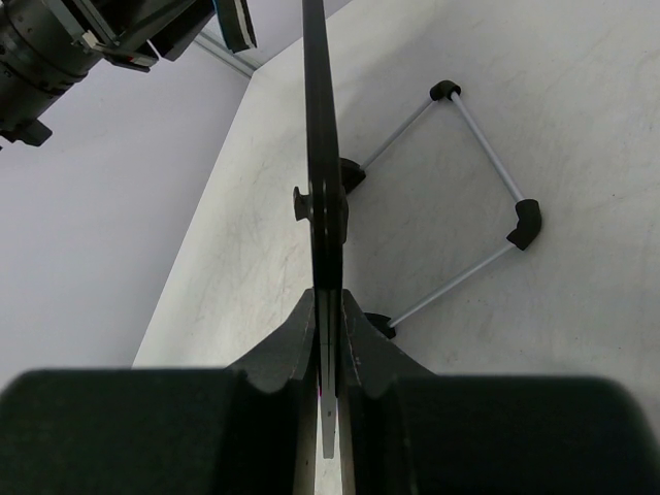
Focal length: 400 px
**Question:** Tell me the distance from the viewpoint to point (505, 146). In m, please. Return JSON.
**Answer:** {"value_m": 0.234}

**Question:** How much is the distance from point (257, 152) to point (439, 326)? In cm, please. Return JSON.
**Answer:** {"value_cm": 46.0}

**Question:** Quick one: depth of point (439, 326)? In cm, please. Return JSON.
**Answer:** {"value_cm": 22.5}

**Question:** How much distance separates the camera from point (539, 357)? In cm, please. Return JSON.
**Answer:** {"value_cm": 17.6}

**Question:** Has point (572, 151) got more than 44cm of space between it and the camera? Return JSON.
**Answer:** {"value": false}

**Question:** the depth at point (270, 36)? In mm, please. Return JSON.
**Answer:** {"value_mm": 687}

